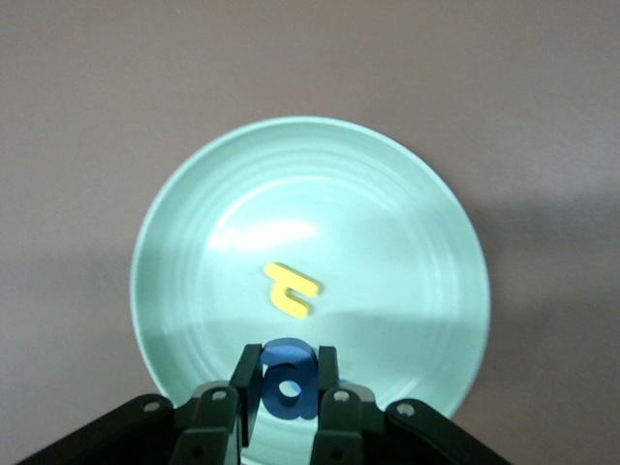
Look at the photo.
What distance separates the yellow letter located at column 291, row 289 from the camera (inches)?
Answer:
8.9 in
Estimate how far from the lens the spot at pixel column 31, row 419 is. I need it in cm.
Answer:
26.7 cm
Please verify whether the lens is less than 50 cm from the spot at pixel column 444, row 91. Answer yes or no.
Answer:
yes
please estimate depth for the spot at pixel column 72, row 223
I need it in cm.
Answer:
25.5 cm
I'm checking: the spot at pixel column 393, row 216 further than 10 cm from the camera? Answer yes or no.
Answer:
yes
